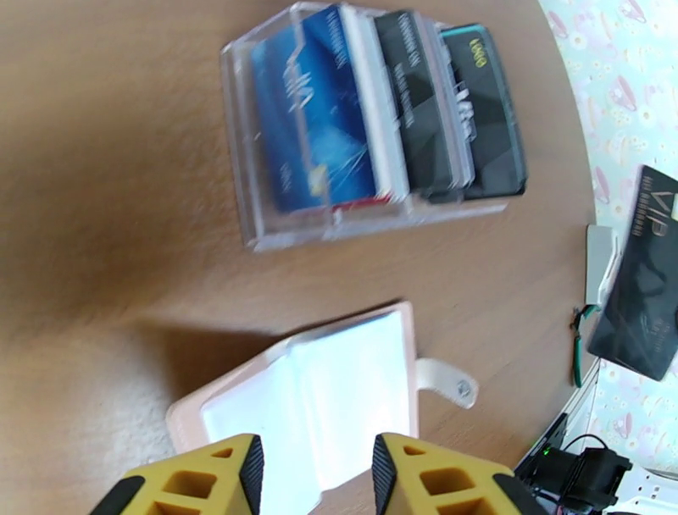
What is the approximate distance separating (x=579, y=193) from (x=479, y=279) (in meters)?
0.29

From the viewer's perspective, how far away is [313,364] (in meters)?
0.18

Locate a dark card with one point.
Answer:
(640, 271)

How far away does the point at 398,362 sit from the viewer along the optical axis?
210 mm

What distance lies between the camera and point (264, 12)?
6.16 inches

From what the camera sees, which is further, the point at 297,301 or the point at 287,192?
the point at 297,301

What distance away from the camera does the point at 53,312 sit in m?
0.12

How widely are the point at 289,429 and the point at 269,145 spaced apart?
14.1cm

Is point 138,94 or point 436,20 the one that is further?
point 436,20

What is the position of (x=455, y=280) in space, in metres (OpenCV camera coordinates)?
(0.092, 0.010, 0.239)

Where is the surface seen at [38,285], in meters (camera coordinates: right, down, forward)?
(-0.121, 0.008, 0.113)

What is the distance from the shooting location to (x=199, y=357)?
0.500 feet

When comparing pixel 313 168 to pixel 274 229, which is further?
pixel 274 229

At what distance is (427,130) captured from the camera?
13.6cm

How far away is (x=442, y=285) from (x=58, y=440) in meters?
0.25

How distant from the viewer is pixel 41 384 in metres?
0.11

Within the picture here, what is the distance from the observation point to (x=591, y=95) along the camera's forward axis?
414 millimetres

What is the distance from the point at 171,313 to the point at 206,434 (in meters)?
0.06
